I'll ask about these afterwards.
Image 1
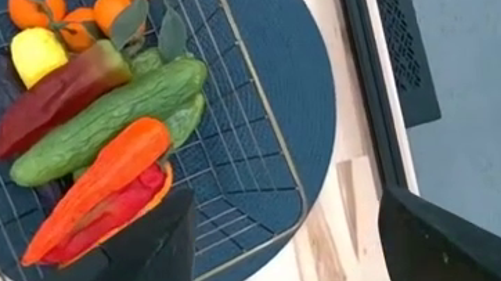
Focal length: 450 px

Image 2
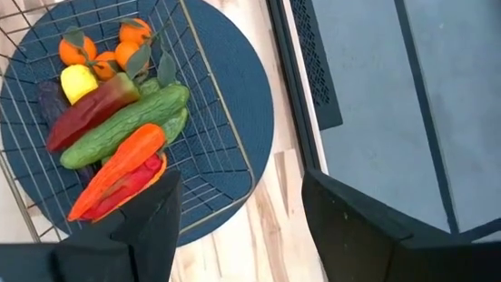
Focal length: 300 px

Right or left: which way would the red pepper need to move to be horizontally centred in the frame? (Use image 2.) right
